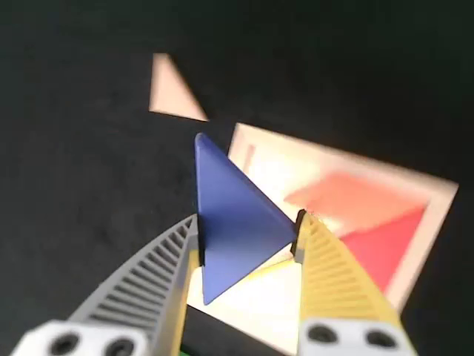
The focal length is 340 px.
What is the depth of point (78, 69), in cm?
21.7
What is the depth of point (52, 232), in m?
0.243
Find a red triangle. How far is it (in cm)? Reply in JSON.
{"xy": [379, 248], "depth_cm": 18.2}
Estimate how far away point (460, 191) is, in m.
0.172
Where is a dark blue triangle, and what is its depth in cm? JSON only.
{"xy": [244, 229], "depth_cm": 12.2}
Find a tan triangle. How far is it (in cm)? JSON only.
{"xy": [172, 98], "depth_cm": 20.2}
